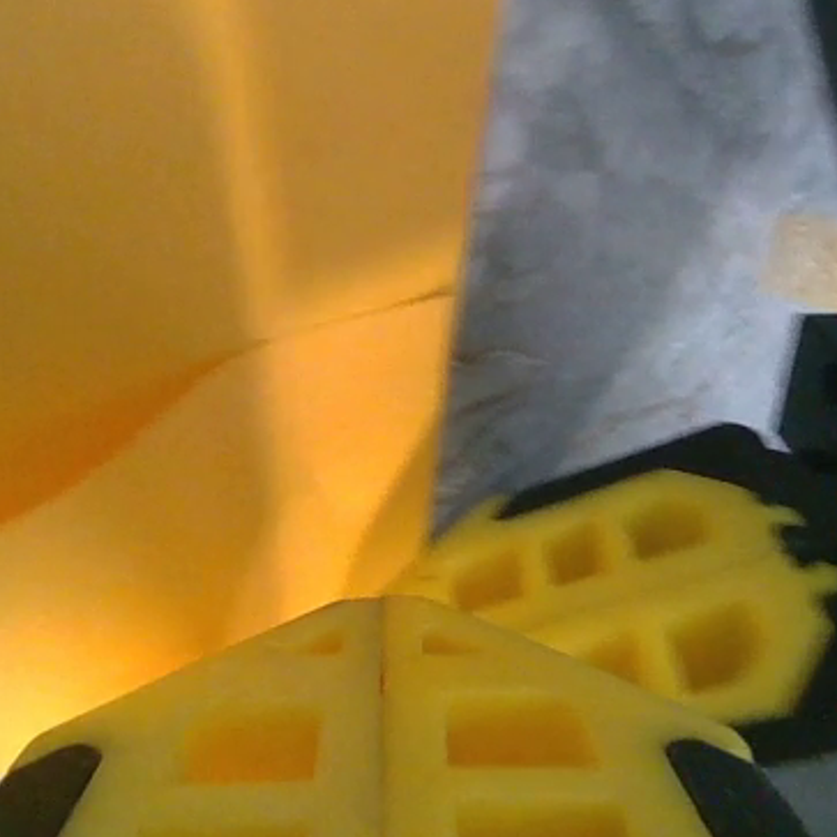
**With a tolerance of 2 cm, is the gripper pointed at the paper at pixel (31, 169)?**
No

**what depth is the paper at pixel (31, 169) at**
Looks like 7.2 cm.

